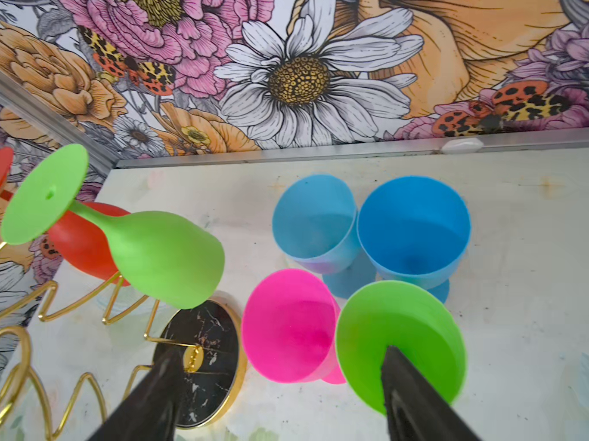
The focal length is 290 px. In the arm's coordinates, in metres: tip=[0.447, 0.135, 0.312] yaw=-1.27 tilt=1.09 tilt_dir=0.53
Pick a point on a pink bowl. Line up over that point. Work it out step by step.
Pink bowl: pixel (291, 310)
Going straight down, the gripper lands at: (362, 381)
Gap right in the image ≈ -0.071 m
Gap up in the image ≈ 0.062 m
Image right, in the arm's axes = (cos(yaw), sin(yaw)) = (cos(-1.27), sin(-1.27)) = (0.296, -0.955)
Image up, in the arm's axes = (-sin(yaw), cos(yaw)) = (0.955, 0.296)
Move = gap right · image right + gap up · image up = -0.071 · (0.296, -0.955) + 0.062 · (0.955, 0.296) = (0.038, 0.086) m
New position = tip + move = (0.447, 0.135) + (0.038, 0.086) = (0.485, 0.221) m
Distance to move = √(0.038² + 0.086²) = 0.094 m
Lined up to begin with (within 0.02 m)? 0.094 ≥ 0.02, so no
